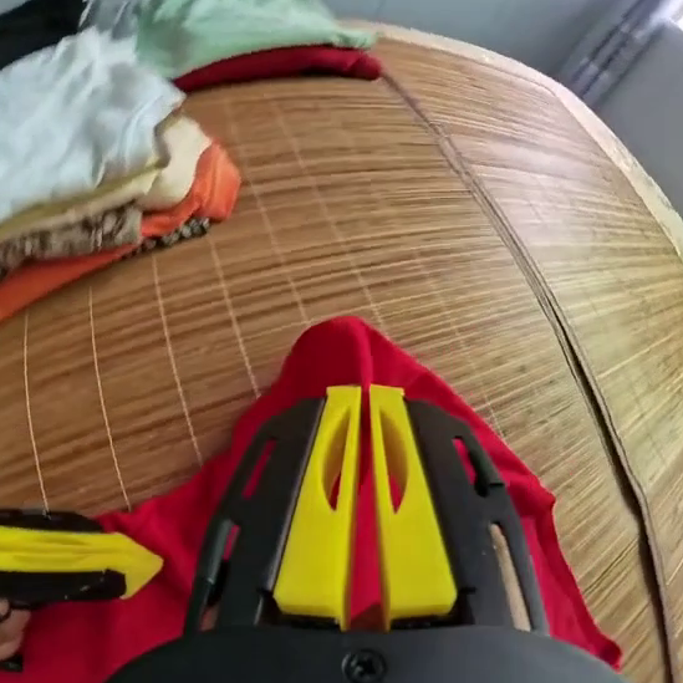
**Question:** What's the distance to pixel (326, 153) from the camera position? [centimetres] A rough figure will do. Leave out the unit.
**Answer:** 38

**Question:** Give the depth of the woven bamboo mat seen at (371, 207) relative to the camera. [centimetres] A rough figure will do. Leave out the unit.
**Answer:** 35

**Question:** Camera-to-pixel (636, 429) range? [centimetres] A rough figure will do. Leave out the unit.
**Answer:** 30

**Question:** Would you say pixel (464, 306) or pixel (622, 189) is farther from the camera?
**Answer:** pixel (622, 189)

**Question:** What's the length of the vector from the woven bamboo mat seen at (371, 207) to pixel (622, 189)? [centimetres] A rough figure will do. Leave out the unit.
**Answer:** 66

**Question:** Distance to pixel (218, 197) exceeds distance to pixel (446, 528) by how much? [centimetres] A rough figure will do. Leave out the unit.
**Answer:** 24

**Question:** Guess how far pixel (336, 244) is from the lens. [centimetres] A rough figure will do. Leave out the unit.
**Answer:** 32

